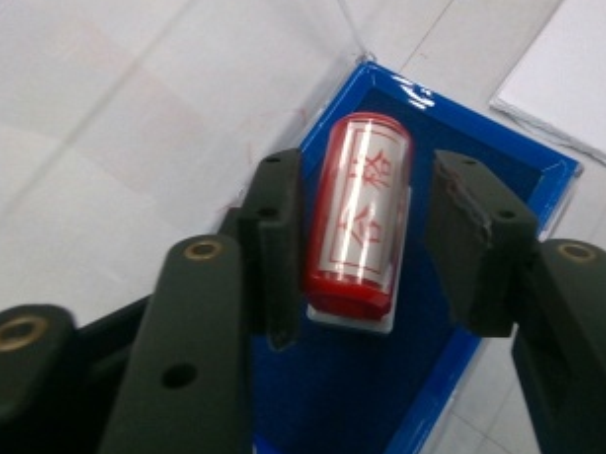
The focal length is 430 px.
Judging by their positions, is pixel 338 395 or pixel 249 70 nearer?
pixel 338 395

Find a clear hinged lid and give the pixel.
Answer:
(117, 109)

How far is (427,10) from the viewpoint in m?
0.175

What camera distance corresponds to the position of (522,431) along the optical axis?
0.405 feet

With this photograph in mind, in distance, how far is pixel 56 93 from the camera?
0.193 metres

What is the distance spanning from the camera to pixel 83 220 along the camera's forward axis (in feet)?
0.562

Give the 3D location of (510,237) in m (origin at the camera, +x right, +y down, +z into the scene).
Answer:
(0.038, 0.002, 0.076)

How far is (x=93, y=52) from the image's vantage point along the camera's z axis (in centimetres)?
19.7

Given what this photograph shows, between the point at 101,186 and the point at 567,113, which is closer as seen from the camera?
the point at 567,113

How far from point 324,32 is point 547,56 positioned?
89 millimetres

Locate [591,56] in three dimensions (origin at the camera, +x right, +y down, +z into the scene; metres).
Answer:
(0.110, -0.065, 0.154)

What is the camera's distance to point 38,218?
175 millimetres

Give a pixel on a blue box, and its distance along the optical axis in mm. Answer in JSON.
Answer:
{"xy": [500, 154], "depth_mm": 137}

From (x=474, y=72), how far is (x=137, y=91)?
0.458 ft

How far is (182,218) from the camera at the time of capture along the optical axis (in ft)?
0.541

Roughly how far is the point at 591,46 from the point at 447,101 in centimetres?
6.7

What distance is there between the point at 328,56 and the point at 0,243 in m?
0.149

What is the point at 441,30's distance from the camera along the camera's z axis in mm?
171

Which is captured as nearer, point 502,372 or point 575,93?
point 502,372

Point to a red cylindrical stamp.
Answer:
(362, 222)
